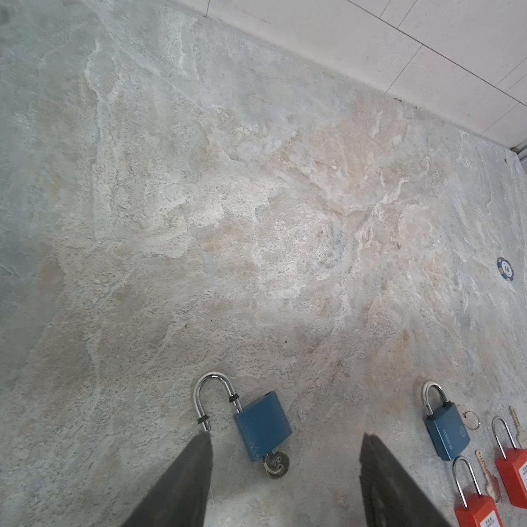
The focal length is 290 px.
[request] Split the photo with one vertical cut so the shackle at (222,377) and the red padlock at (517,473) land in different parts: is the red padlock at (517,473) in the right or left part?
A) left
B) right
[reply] B) right
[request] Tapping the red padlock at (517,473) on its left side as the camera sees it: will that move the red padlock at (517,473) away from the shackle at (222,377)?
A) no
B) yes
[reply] B) yes
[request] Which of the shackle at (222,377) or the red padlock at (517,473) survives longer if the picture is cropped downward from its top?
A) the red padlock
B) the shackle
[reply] A) the red padlock
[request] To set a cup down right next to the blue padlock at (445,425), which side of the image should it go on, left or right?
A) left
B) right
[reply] B) right
